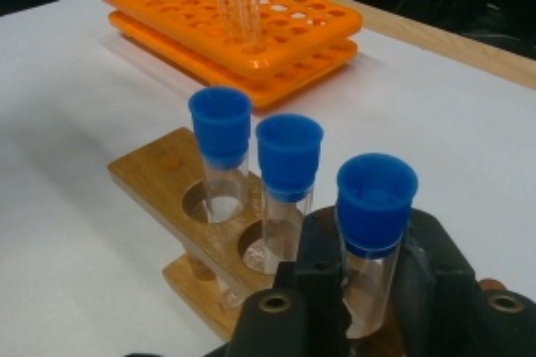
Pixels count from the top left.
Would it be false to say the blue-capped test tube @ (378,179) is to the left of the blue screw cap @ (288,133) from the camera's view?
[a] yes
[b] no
a
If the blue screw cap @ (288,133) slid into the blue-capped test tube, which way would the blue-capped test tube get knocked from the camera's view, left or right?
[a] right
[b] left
a
